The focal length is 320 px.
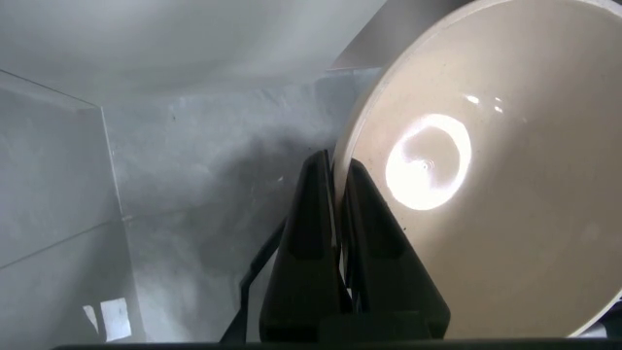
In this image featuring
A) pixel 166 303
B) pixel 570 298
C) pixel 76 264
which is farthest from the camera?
pixel 166 303

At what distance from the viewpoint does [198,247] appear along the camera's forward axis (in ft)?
2.25

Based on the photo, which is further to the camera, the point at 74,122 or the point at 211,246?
the point at 211,246

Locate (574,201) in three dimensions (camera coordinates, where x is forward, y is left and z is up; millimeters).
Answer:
(169, -144, -12)

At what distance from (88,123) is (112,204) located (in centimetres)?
16.2

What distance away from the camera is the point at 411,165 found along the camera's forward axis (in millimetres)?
186

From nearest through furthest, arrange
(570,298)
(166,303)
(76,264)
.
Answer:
1. (570,298)
2. (76,264)
3. (166,303)

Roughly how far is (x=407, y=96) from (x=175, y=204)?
611 mm

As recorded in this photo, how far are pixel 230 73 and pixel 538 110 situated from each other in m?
0.44

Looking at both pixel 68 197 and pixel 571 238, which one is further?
pixel 68 197

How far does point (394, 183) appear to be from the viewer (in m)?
0.19

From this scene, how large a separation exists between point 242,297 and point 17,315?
282mm

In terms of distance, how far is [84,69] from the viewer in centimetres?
38.2

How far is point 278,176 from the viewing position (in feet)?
2.34

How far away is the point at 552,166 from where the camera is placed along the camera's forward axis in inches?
6.90

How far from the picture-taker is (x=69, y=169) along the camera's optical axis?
0.50m

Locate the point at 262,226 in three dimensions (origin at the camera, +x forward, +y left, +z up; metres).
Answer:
(0.721, 0.105, -0.105)

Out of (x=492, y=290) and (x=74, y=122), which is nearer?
(x=492, y=290)

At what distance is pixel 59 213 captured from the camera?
1.510ft

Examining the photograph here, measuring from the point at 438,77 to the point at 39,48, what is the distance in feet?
1.21

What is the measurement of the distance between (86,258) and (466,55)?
0.61 meters

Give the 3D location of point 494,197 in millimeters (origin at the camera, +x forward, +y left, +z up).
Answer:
(188, -111, -11)

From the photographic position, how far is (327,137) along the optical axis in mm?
722
